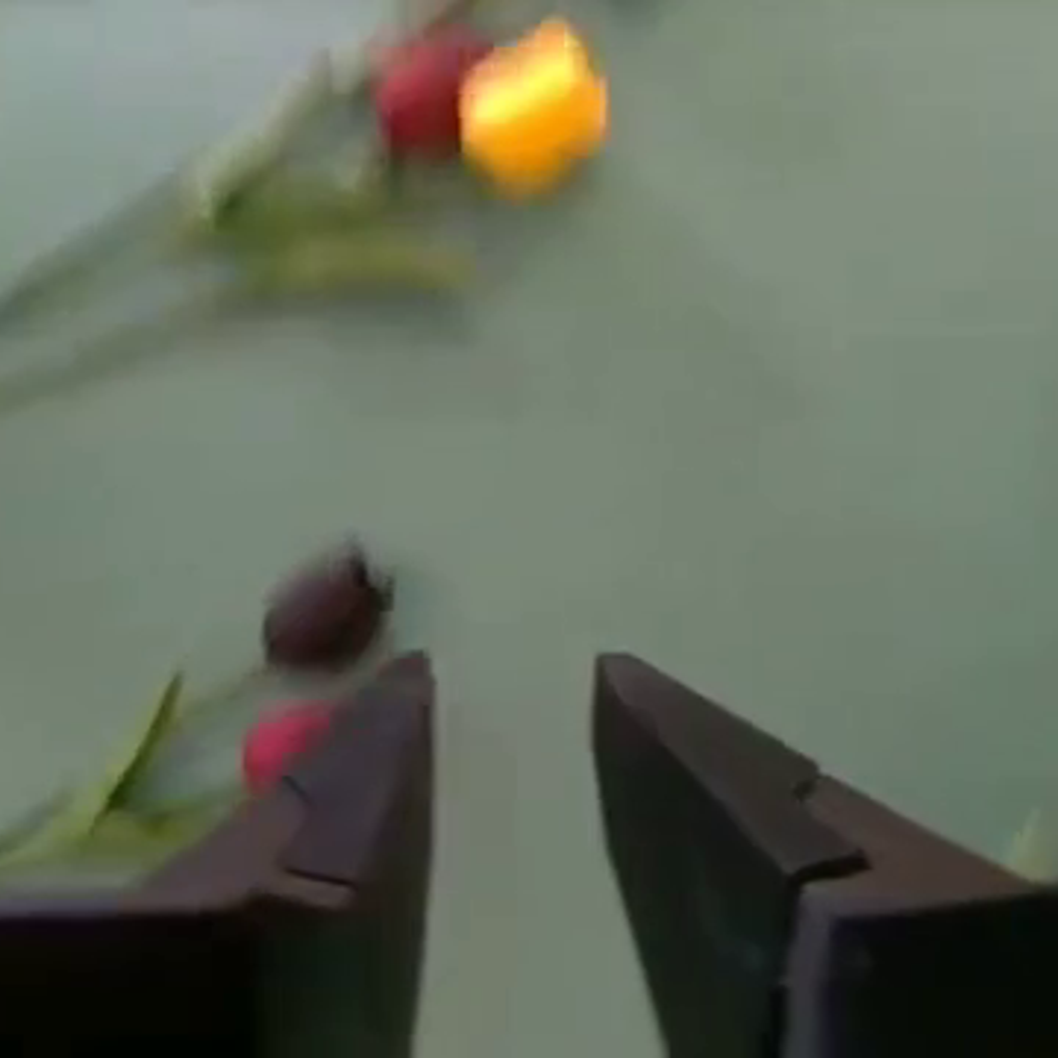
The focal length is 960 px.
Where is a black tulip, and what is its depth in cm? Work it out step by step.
Location: (327, 606)
Edge pixels: (275, 662), (375, 571)
Apparent size = sqrt((375 - 275)^2 + (662 - 571)^2) = 135 px
True size ≈ 4.4 cm
Distance = focal length * true size / apparent size = 960 * 4.4 / 135 = 31.3 cm
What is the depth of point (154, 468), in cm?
37.6
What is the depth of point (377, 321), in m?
0.35
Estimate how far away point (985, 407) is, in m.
0.26
